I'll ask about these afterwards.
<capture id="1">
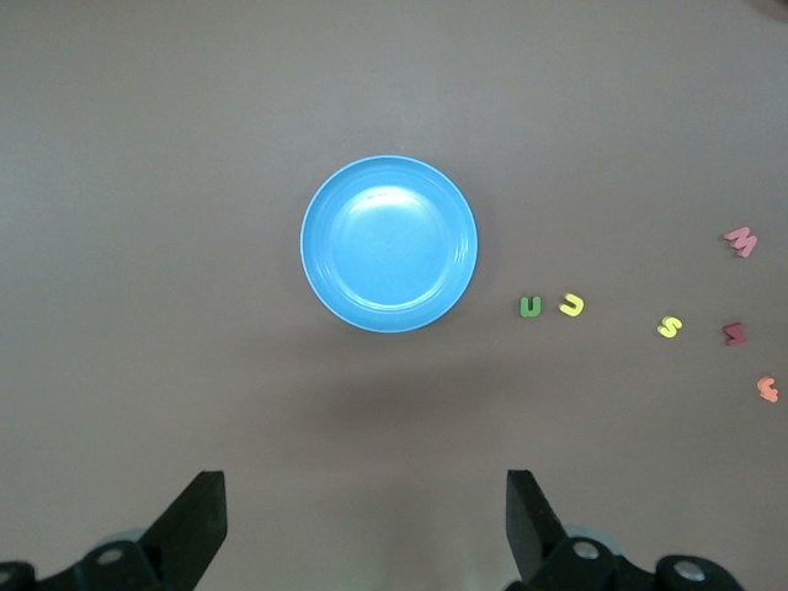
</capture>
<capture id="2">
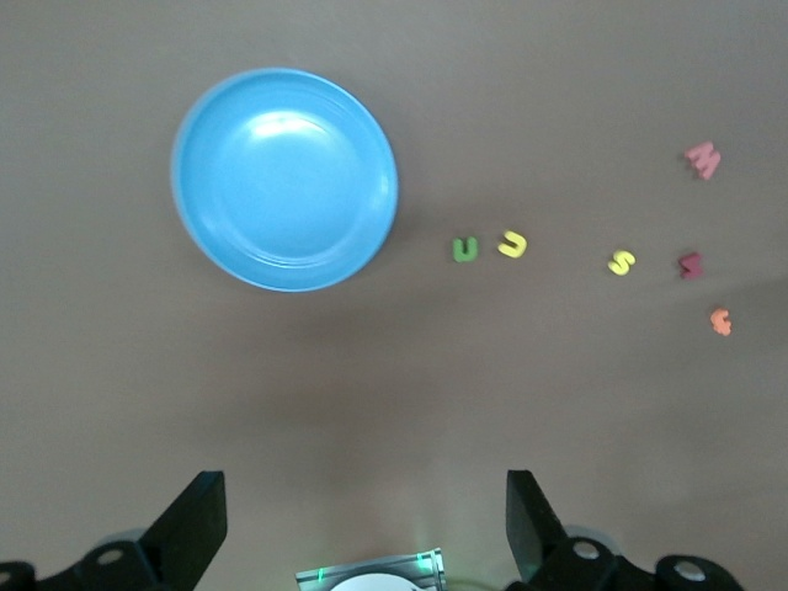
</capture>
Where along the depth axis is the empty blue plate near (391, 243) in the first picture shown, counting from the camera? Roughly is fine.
55 centimeters
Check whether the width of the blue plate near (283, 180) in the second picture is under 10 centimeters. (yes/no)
No
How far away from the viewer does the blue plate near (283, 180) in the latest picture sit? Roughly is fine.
45 centimeters
